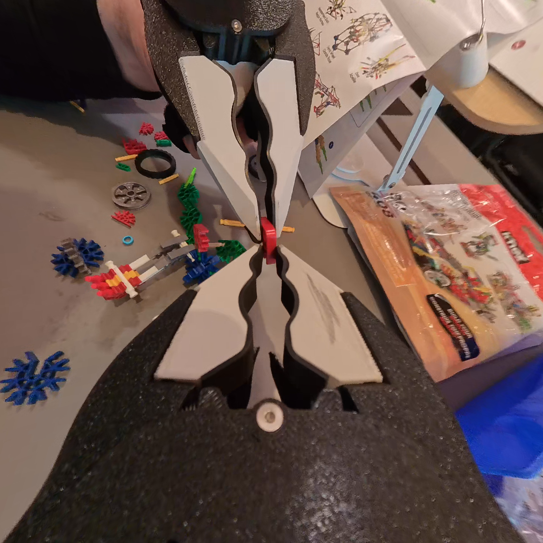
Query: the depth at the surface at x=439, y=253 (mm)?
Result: 299
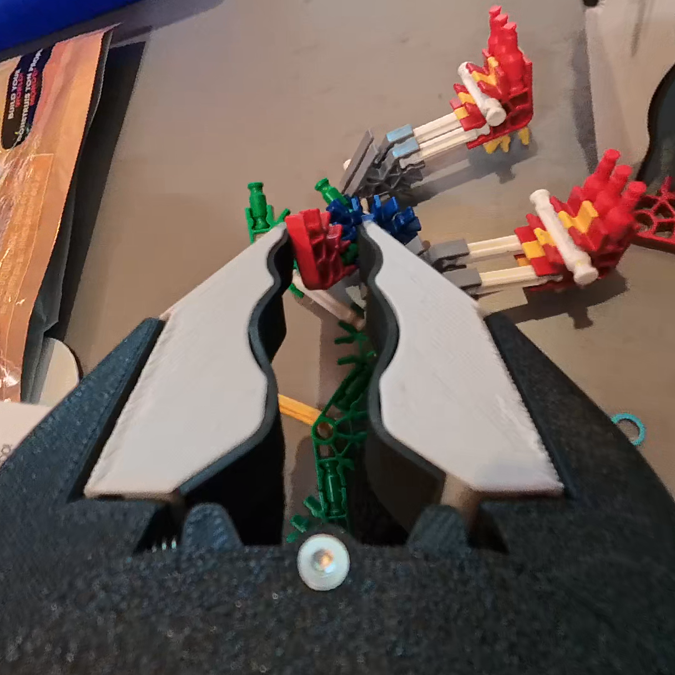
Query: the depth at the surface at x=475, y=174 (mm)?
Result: 170
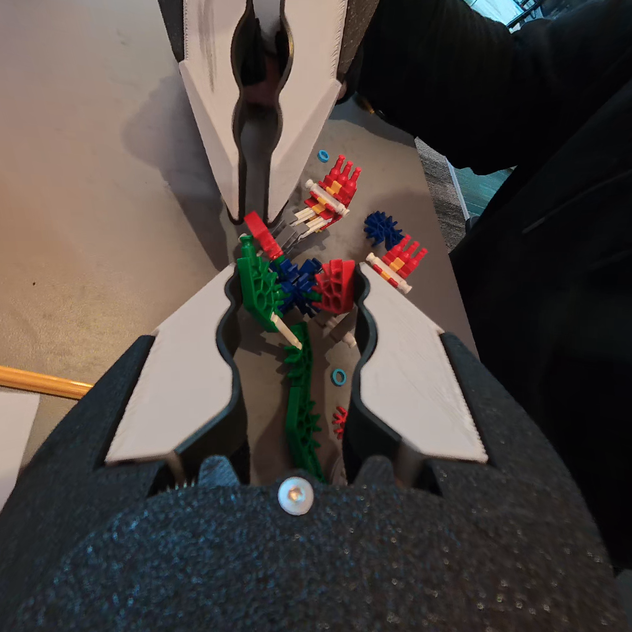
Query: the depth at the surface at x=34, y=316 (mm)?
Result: 117
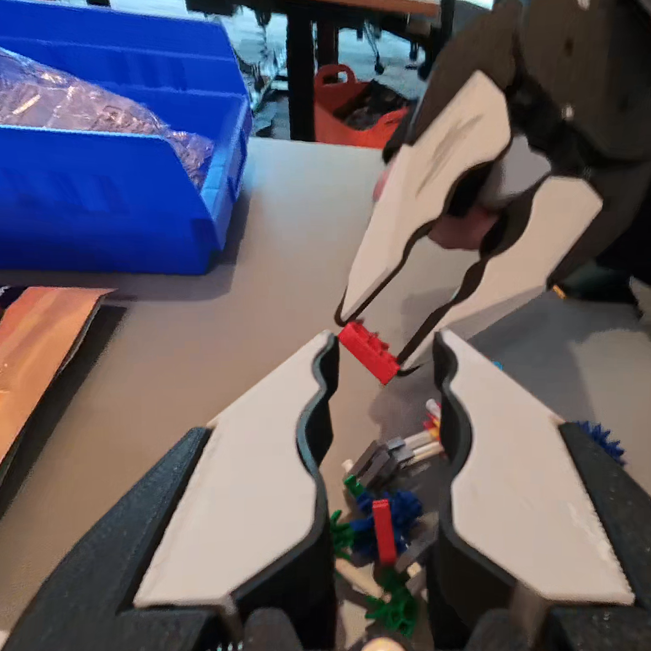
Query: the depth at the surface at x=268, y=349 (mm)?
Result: 299
